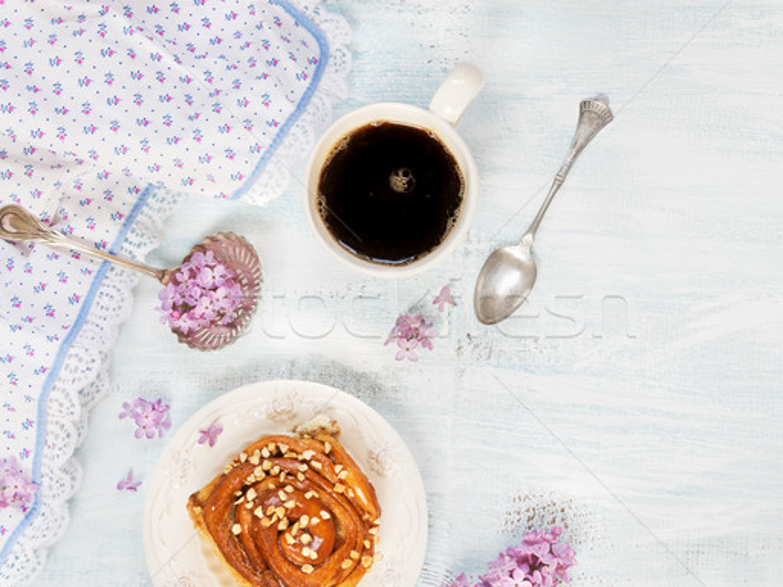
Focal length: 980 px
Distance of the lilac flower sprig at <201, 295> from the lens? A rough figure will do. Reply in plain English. Maybe 52 centimetres.
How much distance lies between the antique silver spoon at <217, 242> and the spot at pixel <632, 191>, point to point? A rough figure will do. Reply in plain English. Straight line: 23 centimetres.
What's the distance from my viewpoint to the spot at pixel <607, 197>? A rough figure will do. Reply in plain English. It's roughly 54 centimetres from the lens.
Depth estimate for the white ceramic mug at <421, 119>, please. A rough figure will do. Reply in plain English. About 50 centimetres.
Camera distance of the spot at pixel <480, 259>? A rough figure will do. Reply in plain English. It's 54 centimetres away.
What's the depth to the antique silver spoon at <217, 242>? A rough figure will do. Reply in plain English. That's 53 centimetres.
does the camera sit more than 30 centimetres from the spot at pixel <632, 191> Yes.
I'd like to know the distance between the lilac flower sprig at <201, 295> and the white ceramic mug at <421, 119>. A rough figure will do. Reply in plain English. 15 centimetres or so.
